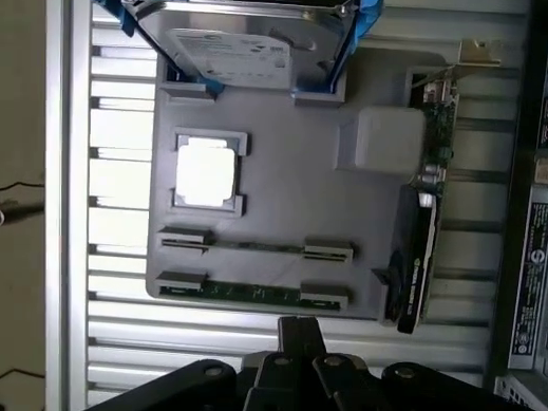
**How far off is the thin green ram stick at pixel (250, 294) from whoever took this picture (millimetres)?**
322 millimetres

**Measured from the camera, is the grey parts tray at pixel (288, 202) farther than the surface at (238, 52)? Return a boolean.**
True

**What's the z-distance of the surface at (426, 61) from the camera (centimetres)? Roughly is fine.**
31 centimetres

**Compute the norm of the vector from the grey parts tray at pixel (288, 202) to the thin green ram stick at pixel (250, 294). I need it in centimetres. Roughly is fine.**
8 centimetres

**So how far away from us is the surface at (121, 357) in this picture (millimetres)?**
351 millimetres

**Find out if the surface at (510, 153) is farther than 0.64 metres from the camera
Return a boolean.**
False

